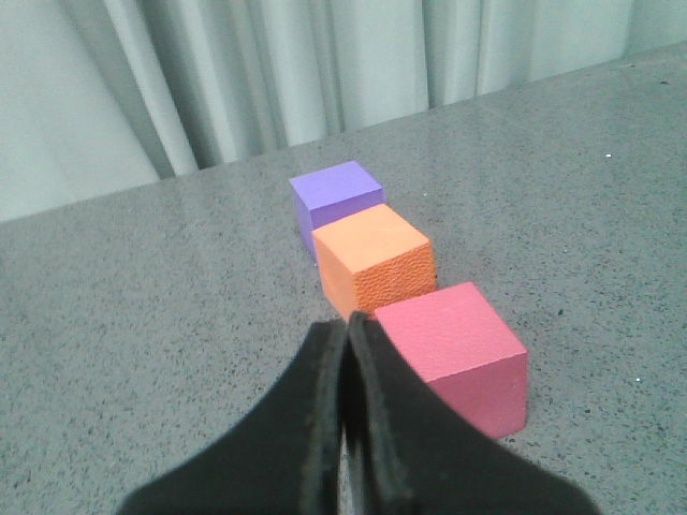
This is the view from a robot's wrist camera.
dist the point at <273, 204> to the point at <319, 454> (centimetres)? 47.4 centimetres
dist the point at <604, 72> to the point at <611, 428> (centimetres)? 56.9 centimetres
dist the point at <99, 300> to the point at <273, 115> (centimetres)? 33.4 centimetres
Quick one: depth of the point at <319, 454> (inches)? 2.7 inches
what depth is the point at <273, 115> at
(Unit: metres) 0.675 metres
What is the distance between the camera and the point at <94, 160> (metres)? 0.587 metres
